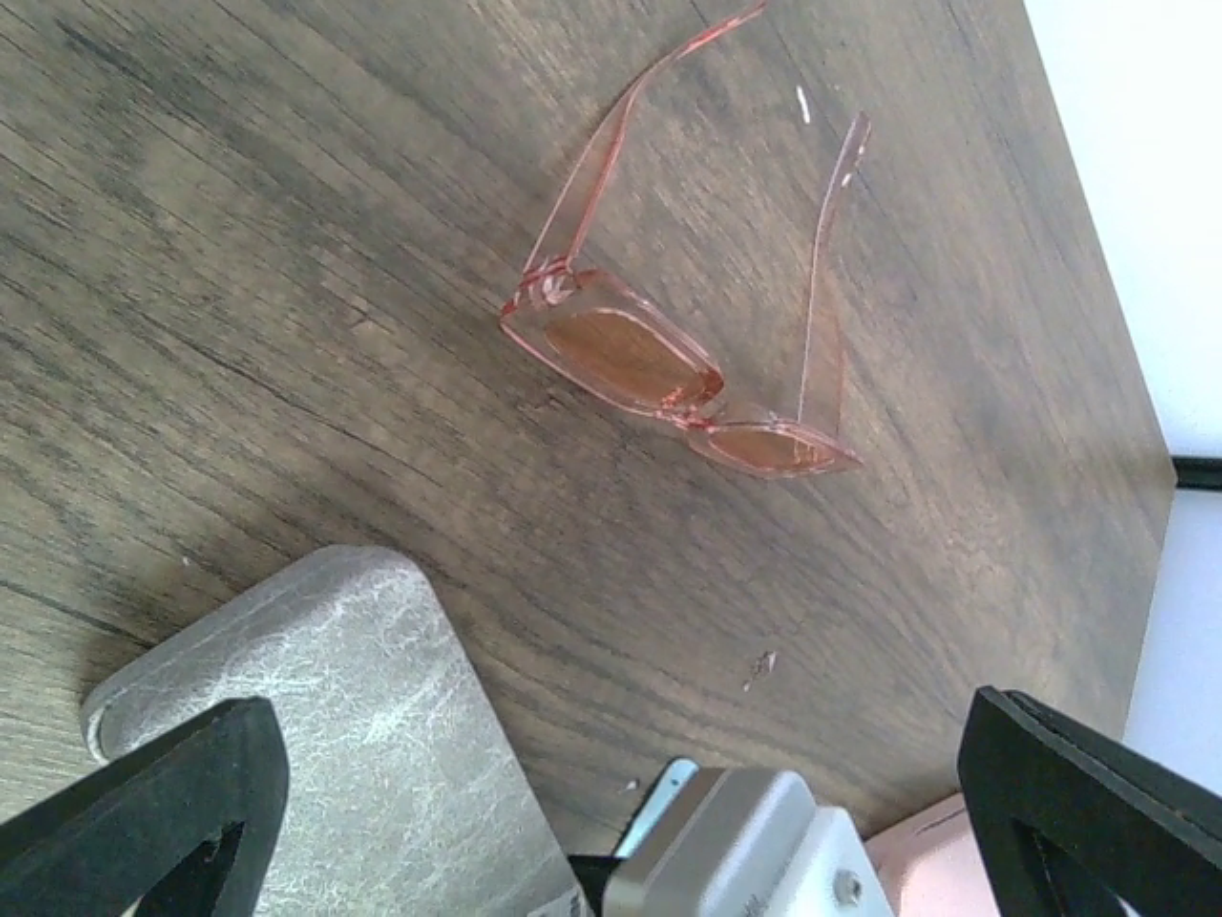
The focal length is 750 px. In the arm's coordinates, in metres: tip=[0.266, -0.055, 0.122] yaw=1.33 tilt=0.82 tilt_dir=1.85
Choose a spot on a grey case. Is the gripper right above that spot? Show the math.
Grey case: at (413, 816)
Spot straight below the gripper: (368, 622)
Gap right in the image: about 0.010 m
Gap up in the image: about -0.047 m
Image right, in the arm's axes = (cos(yaw), sin(yaw)) = (cos(1.33), sin(1.33)) = (0.238, 0.971)
Image up, in the arm's axes = (-sin(yaw), cos(yaw)) = (-0.971, 0.238)
Move = gap right * image right + gap up * image up = 0.010 * (0.238, 0.971) + (-0.047) * (-0.971, 0.238) = (0.048, -0.001) m
Target = tip + move = (0.266, -0.055) + (0.048, -0.001) = (0.314, -0.056) m
Length of the move = sqrt(0.048^2 + (-0.001)^2) = 0.048 m
Lined up (within 0.02 m)? 0.048 >= 0.02, so no
